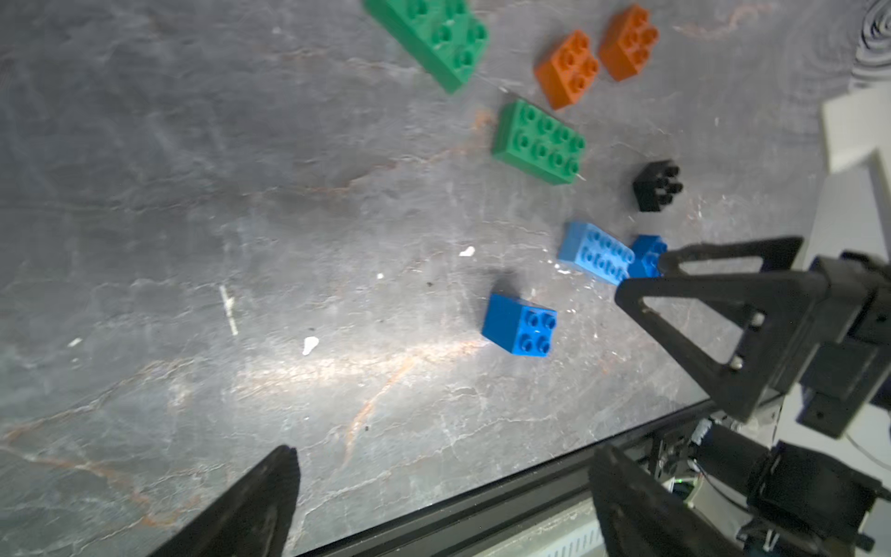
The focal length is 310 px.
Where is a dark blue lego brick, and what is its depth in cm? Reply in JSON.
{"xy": [521, 323], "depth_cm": 20.3}
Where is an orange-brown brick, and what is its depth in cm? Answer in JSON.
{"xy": [567, 72], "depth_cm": 20.8}
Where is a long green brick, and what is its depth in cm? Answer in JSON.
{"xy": [536, 144], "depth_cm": 20.5}
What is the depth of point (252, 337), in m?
0.17
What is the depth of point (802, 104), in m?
0.41
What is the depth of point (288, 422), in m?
0.18
